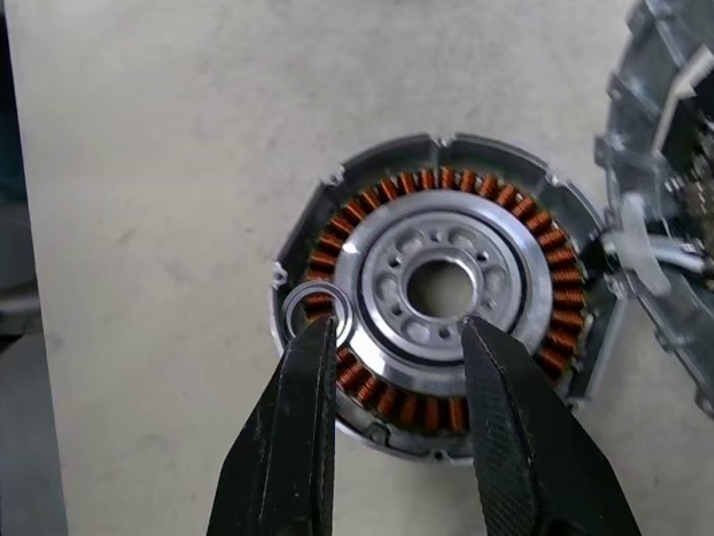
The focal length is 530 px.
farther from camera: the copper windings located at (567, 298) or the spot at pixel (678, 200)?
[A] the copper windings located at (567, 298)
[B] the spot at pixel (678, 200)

A

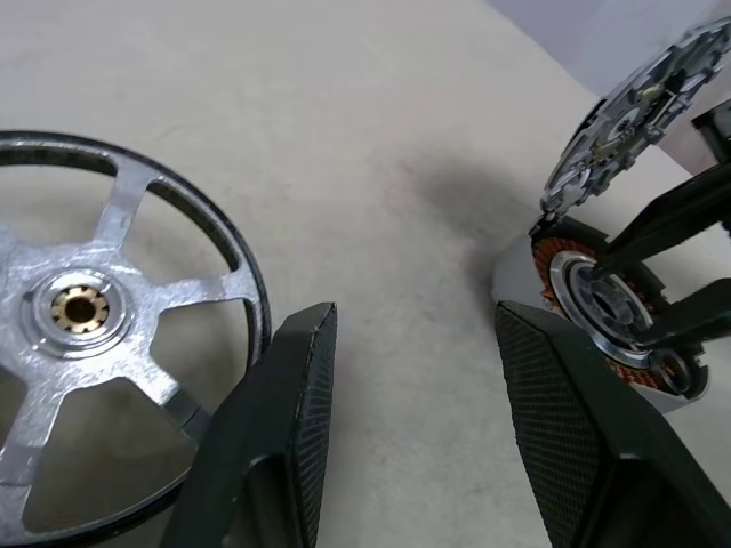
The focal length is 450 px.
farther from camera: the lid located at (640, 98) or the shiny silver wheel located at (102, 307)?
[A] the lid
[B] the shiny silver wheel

A

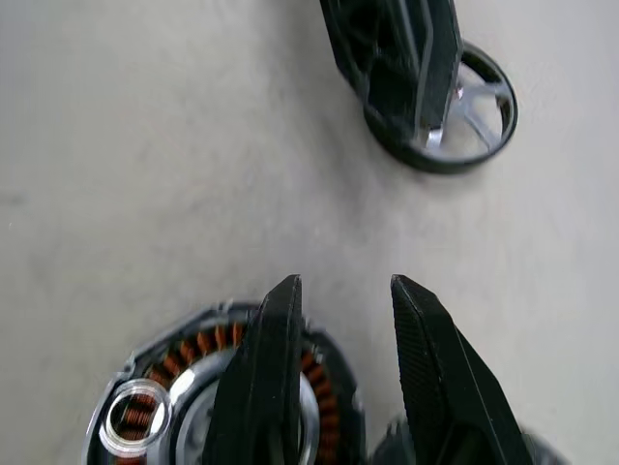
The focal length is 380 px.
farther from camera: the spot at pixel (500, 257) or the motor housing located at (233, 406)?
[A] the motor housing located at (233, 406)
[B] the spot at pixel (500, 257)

B

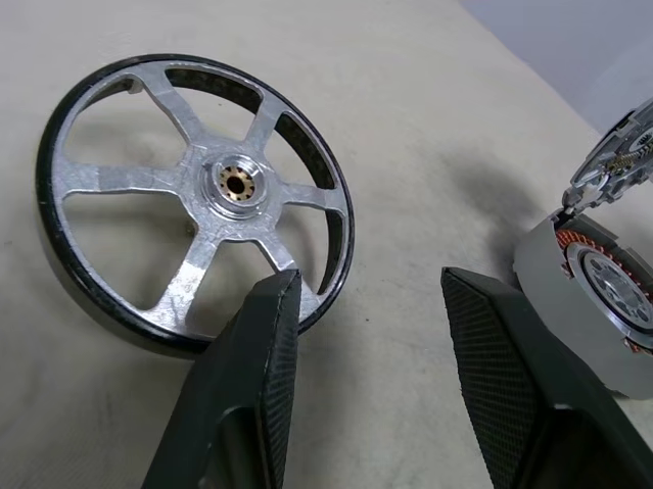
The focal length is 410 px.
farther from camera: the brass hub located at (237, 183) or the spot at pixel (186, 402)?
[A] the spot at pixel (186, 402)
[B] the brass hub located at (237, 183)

B

